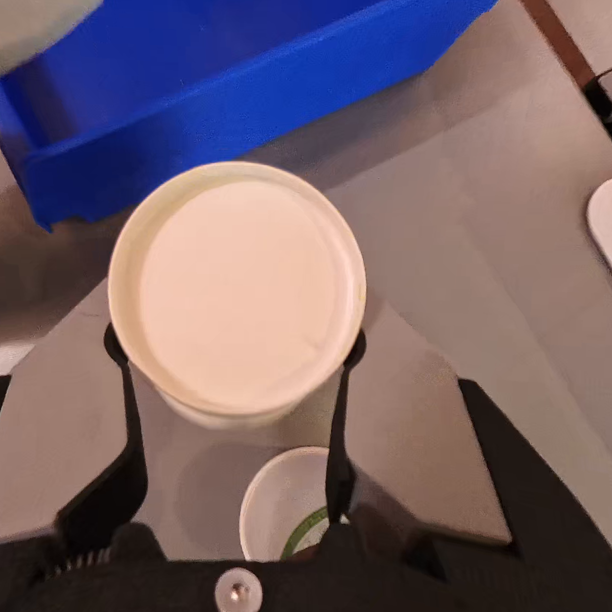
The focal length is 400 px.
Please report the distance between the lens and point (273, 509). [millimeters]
Roughly 236 millimeters.
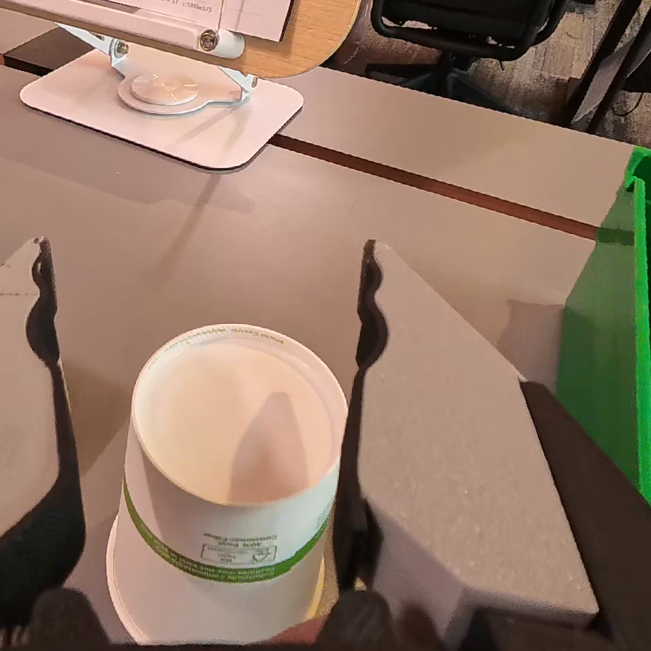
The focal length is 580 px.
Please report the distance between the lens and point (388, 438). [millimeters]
Roughly 84 millimeters.
